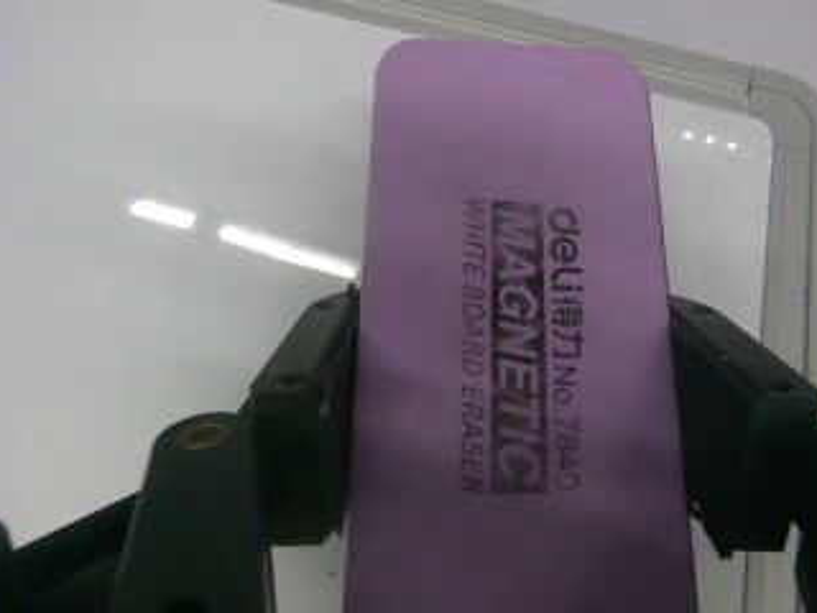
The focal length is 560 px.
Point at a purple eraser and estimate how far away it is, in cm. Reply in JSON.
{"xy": [517, 491], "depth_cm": 7.3}
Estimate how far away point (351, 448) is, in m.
0.077
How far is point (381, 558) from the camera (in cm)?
7.1
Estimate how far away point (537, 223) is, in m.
0.082
